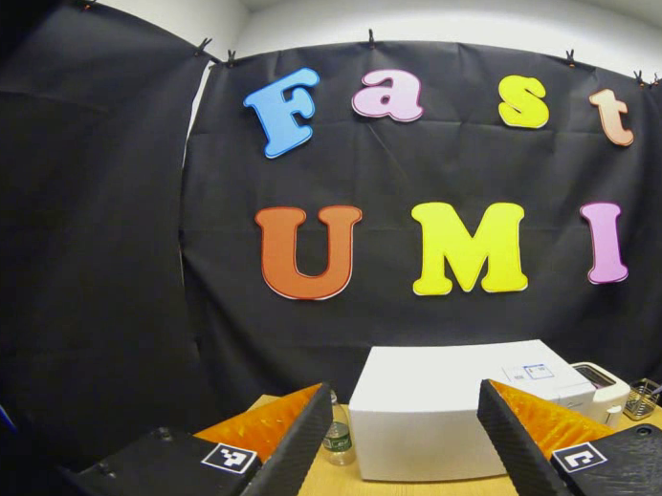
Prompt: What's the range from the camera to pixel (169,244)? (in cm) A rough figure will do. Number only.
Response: 82

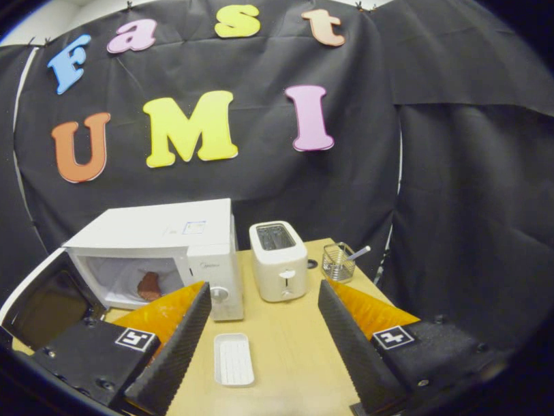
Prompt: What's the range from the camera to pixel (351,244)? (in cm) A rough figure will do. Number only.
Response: 102

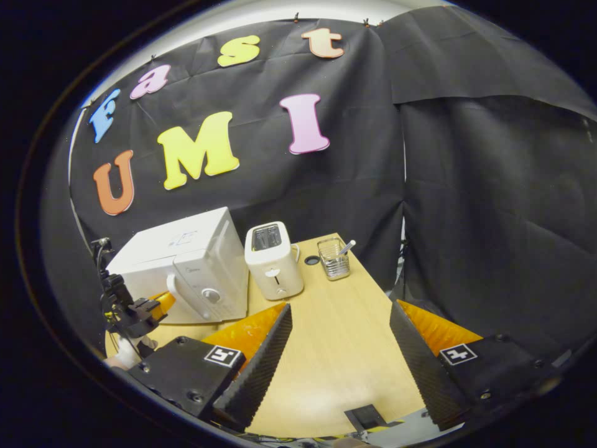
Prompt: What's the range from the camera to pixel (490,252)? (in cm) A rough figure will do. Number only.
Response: 46

